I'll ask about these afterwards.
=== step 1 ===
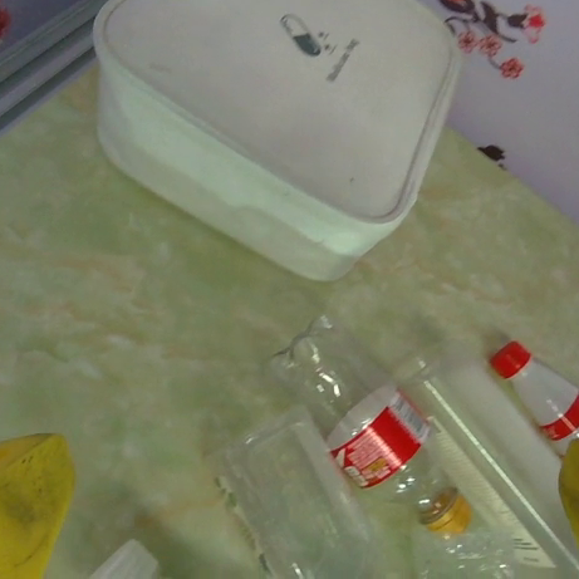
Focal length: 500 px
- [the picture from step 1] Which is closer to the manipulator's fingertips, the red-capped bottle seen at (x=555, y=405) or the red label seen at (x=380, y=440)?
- the red label
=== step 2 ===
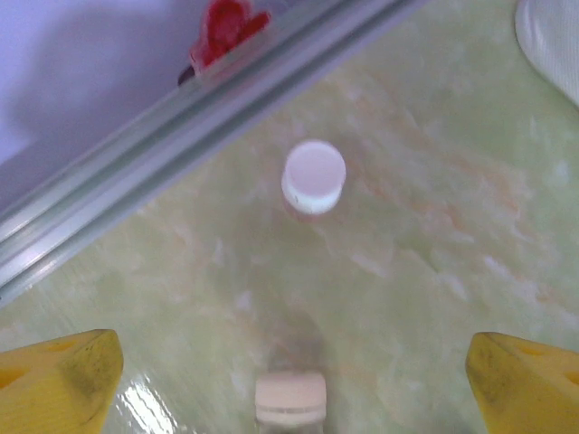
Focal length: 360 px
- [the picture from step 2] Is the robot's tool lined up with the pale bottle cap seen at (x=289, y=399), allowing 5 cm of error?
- no
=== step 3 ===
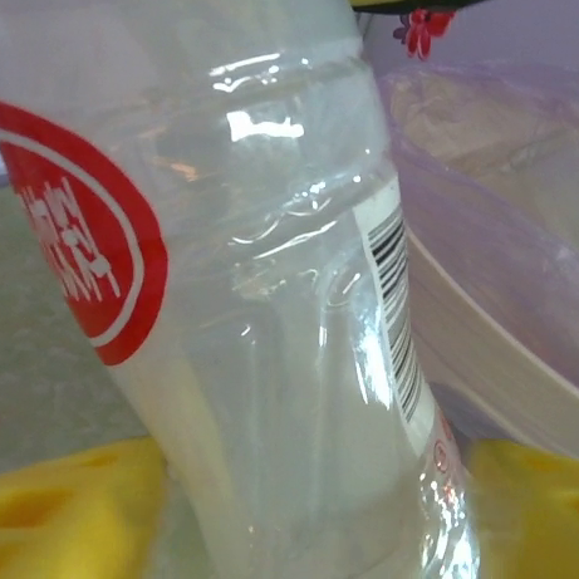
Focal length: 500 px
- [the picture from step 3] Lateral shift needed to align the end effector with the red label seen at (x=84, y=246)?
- left: 2.7 cm
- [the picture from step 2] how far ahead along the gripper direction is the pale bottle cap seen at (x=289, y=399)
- 2.5 cm
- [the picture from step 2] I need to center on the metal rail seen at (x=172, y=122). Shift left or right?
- left
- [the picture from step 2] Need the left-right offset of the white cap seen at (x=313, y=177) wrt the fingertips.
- right: 0.7 cm
